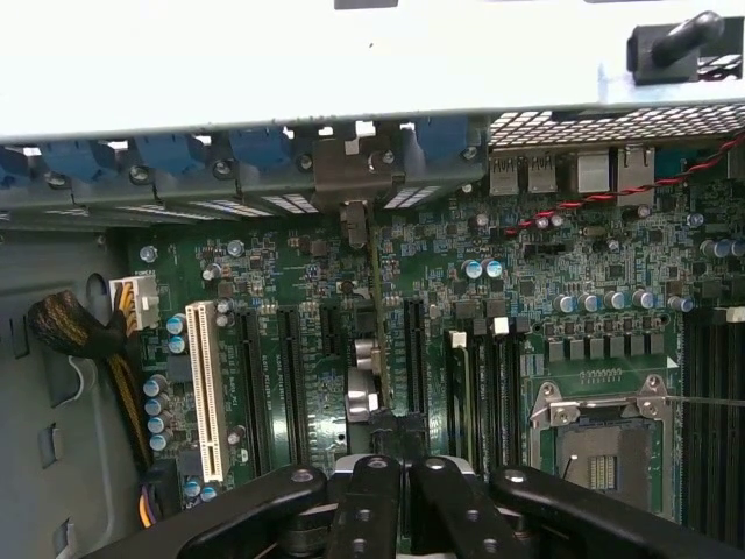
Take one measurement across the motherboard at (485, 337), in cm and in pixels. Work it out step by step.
Actual size ≈ 27.2 cm
Opposite edges: (158, 325), (699, 346)
Size in the image = √((699 − 158)² + (346 − 325)²) = 541 px
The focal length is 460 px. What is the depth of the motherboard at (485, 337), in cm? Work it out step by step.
Depth = focal length × actual size ÷ size in the image = 460 × 27.2 ÷ 541 = 23.1 cm
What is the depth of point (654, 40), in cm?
7.3
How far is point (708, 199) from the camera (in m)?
0.23
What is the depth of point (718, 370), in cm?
23.6
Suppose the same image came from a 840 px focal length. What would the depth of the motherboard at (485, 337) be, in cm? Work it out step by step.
Depth = focal length × actual size ÷ size in the image = 840 × 27.2 ÷ 541 = 42.2 cm
